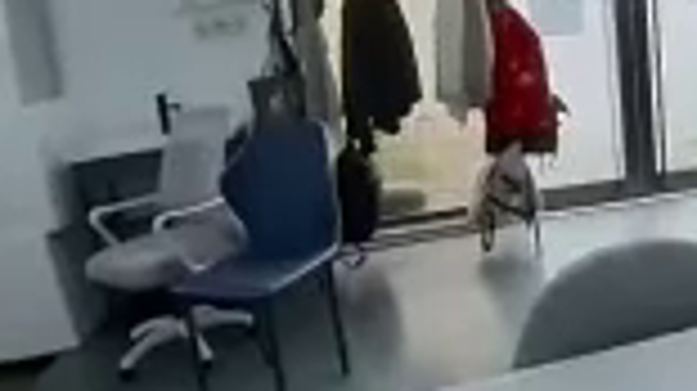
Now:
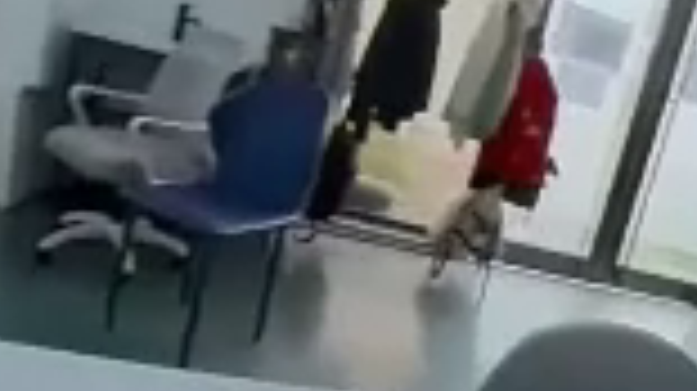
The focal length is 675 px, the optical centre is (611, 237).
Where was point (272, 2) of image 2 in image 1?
[237, 59]
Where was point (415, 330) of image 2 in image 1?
[488, 306]
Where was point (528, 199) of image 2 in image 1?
[548, 144]
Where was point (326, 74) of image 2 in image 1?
[313, 105]
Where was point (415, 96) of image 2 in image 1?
[406, 90]
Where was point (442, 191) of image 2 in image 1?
[466, 167]
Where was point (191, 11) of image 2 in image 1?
[167, 99]
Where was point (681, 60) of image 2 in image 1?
out of view
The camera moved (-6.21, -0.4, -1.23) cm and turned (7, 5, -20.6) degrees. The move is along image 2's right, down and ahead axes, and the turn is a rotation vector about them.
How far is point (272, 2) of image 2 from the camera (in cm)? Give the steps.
Match in image 1: (237, 59)
Lens distortion: too large to triangulate
Depth by eye ≈ 269.7 cm
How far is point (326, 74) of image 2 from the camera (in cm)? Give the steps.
Match in image 1: (313, 105)
Lens distortion: too large to triangulate
Depth by eye ≈ 270.8 cm
